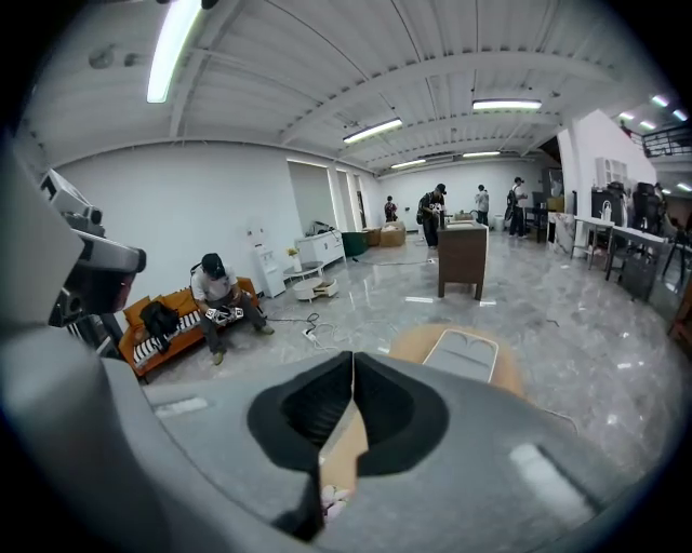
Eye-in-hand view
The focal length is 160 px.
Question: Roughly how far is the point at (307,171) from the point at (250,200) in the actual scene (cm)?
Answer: Best guess: 185.5cm.

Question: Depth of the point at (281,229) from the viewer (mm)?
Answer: 3022mm or so.

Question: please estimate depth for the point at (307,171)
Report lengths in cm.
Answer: The camera is 361.6cm from the point at (307,171).

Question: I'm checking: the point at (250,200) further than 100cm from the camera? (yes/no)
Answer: Yes.

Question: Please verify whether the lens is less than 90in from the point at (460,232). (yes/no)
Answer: Yes.

